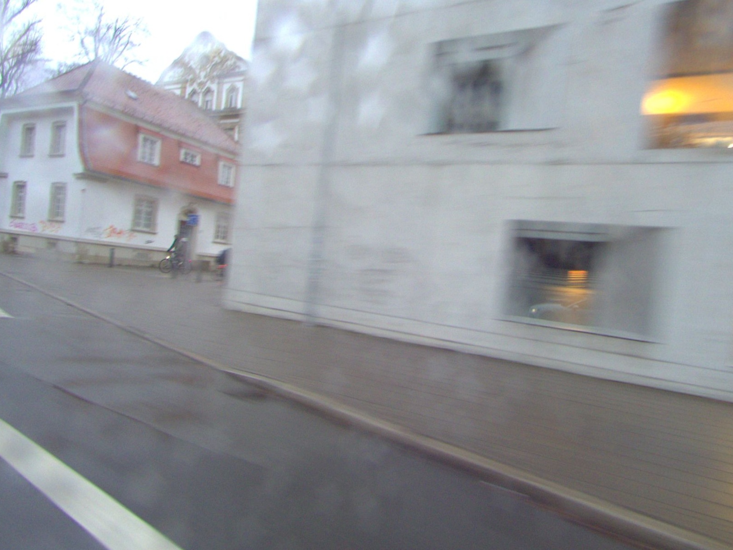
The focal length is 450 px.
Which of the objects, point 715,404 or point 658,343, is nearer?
point 715,404

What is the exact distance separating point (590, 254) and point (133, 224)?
22987 mm

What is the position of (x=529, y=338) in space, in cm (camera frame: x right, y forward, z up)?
(316, 852, -117)

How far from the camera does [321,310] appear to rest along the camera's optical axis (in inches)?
435

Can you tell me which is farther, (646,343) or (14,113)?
(14,113)

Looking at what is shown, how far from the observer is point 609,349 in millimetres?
7813

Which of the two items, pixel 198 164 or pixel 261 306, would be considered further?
pixel 198 164

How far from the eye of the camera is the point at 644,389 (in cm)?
744

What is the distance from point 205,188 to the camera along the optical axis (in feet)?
95.7

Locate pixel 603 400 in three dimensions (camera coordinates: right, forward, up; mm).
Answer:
(4160, 7648, -2116)

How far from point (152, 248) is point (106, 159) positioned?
497cm

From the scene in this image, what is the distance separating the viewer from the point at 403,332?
9.88 meters

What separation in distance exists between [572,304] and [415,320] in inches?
126

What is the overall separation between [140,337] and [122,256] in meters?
18.6

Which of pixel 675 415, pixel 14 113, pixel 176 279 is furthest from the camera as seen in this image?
pixel 14 113

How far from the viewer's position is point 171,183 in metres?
27.0

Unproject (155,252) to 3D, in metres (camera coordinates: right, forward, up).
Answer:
(-11.96, 26.58, 1.20)

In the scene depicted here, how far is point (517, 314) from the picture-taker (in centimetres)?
920

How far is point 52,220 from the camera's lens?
80.3ft

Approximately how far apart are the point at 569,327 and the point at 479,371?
225 centimetres

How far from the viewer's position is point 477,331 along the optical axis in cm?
906

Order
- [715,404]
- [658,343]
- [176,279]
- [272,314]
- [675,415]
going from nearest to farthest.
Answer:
[675,415] < [715,404] < [658,343] < [272,314] < [176,279]

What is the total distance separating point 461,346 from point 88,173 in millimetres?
21420
